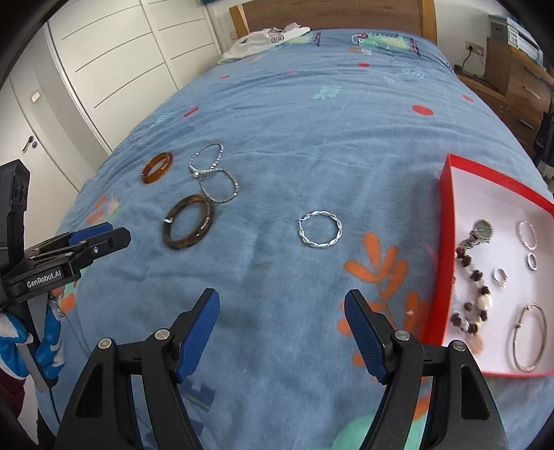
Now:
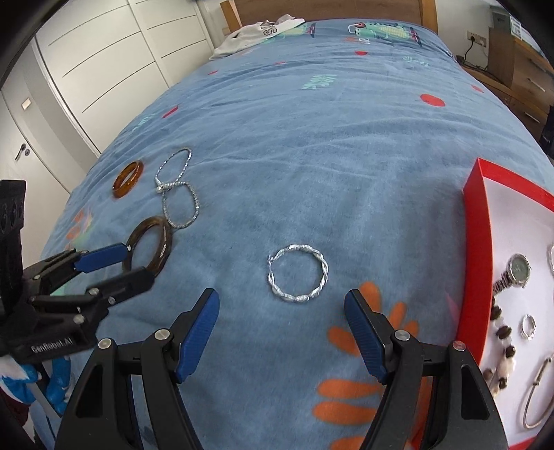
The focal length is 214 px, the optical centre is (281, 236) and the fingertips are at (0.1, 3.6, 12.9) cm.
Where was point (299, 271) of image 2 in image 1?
[321, 228]
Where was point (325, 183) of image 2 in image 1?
[337, 172]
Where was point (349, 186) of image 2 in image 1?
[354, 173]
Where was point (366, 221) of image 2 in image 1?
[366, 196]
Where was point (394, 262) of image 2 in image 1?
[387, 221]
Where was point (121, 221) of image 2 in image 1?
[155, 201]
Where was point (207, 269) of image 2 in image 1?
[250, 230]
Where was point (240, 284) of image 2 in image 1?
[278, 237]
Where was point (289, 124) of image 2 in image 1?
[305, 128]
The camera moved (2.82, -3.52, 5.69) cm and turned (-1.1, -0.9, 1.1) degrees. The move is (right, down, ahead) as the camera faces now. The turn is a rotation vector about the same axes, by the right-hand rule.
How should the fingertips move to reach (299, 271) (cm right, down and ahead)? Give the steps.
Same point in image 1: (321, 228)
Lens distortion: small
Corrected for the turn = (321, 228) rotated by (1.1, 0.9, -1.1) degrees = (324, 223)
Disparity in y = 223 - 271 = -48 px
Pixels from centre = 223 - 236 = -13 px
Depth = (focal length * move down - pixels from centre * move ahead) / disparity = (214 * (-3.52) - (-13) * 5.69) / (-48) = (-753.28 - (-73.97)) / (-48) = -679.31 / (-48) = 14.2 cm
Right of the camera = (x - centre x) * depth / focal length = (299 - 281) * 14.2 / 214 = 1.2 cm
Down from the camera = (y - centre y) * depth / focal length = (271 - 236) * 14.2 / 214 = 2.3 cm
From the fingertips = (right, down, depth) - fingertips = (1.2, 2.3, 14.2) - (0.1, 3.6, 12.9) = (1.1, -1.3, 1.3) cm
Would the fingertips close on that exact spot? maybe
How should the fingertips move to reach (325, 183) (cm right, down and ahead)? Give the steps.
Same point in image 1: (337, 172)
Lens distortion: too large to triangulate
Depth ≈ 16.7 cm
Right of the camera = (x - centre x) * depth / focal length = (325 - 281) * 16.7 / 214 = 3.4 cm
Down from the camera = (y - centre y) * depth / focal length = (183 - 236) * 16.7 / 214 = -4.1 cm
From the fingertips = (right, down, depth) - fingertips = (3.4, -4.1, 16.7) - (0.1, 3.6, 12.9) = (3.3, -7.7, 3.8) cm
Would the fingertips close on that exact spot? no
